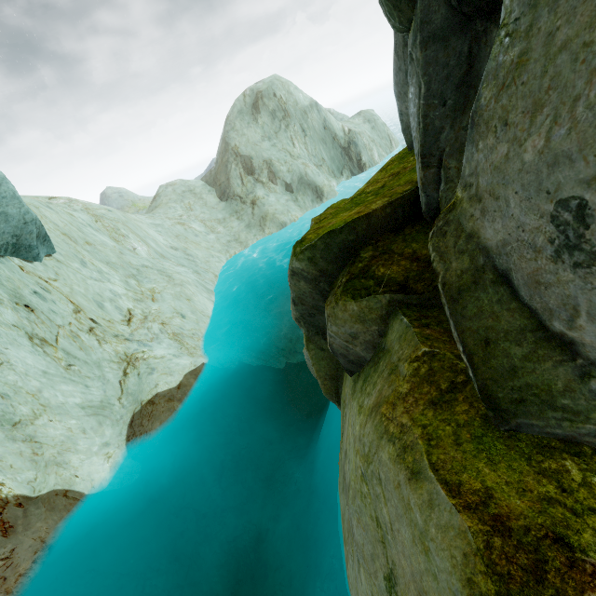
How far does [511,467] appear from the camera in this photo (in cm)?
243

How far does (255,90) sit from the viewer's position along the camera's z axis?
1363 inches

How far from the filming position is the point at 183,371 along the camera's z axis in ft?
48.0

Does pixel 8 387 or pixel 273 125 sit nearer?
pixel 8 387

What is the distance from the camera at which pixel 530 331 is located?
2498 millimetres

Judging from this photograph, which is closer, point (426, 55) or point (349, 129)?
point (426, 55)

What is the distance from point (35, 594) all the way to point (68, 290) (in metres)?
11.2

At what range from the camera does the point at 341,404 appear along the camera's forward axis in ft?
28.8

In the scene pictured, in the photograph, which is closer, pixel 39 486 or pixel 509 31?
pixel 509 31

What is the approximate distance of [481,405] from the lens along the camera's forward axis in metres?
2.94

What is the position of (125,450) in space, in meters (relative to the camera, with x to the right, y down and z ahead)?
(-7.25, 6.39, 12.50)

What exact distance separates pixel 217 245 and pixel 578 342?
2899 cm

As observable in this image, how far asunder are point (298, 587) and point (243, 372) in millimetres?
9477

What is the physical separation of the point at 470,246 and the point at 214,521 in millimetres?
13211

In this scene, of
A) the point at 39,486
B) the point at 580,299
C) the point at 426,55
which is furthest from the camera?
the point at 39,486

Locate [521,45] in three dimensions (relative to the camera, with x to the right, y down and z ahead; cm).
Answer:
(157, -177, 209)

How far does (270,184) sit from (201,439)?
26517 millimetres

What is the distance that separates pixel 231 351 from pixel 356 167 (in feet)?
99.5

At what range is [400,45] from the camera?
7.47m

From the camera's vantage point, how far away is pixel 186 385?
14227 millimetres

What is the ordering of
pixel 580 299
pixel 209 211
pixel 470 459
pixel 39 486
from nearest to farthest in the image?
1. pixel 580 299
2. pixel 470 459
3. pixel 39 486
4. pixel 209 211

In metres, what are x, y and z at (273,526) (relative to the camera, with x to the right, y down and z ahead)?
(-0.92, 8.52, 11.11)

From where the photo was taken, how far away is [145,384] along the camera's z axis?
13.8 metres
